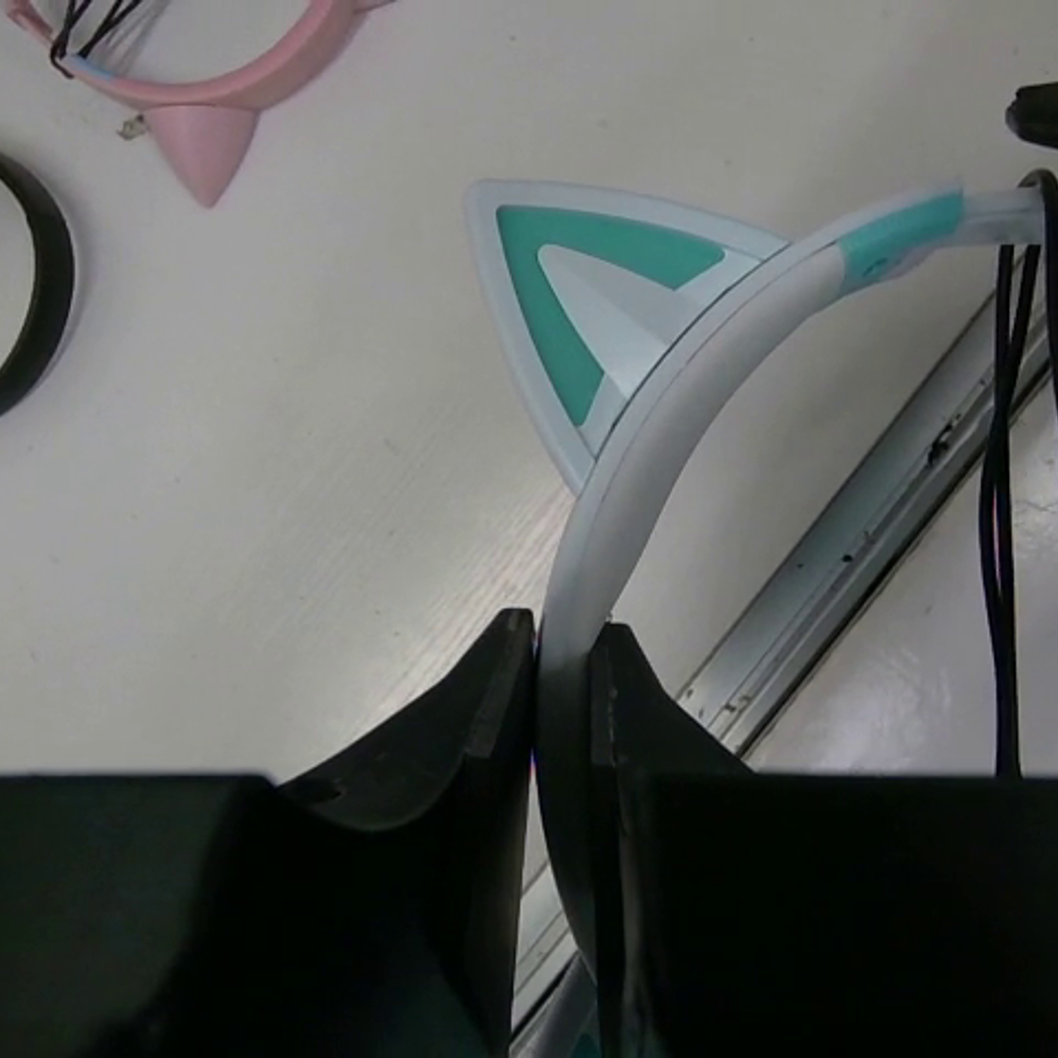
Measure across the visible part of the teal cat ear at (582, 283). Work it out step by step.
True size ≈ 4.0 cm
Endpoints: (471, 189), (664, 353)
Size in pixels = √((664 − 471)² + (353 − 189)²) = 253 px
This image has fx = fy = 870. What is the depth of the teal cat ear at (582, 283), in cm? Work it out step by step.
Depth = focal length × true size ÷ size in pixels = 870 × 4.0 ÷ 253 = 13.8 cm
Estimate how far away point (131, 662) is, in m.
0.437
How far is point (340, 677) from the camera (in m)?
0.429
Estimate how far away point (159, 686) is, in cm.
43.6
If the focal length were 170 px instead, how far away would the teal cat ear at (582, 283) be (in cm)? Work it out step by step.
Depth = focal length × true size ÷ size in pixels = 170 × 4.0 ÷ 253 = 2.7 cm
